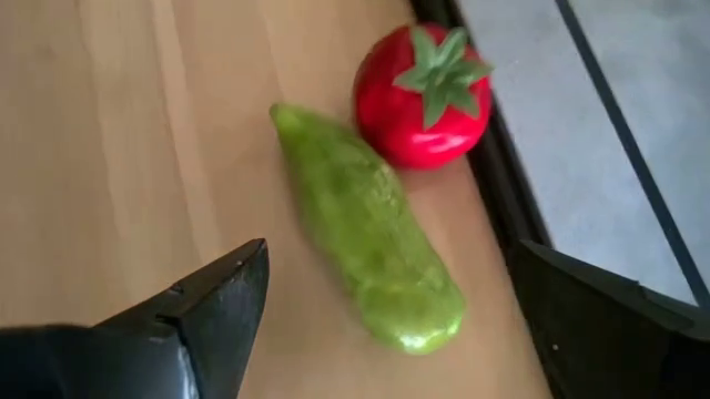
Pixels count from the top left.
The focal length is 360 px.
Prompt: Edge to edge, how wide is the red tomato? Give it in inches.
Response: 2.5

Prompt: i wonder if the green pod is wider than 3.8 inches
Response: no

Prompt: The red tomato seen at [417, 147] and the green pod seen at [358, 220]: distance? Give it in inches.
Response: 1.7

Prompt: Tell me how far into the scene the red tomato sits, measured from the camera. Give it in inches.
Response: 6.5

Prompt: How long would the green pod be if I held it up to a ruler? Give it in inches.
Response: 4.8

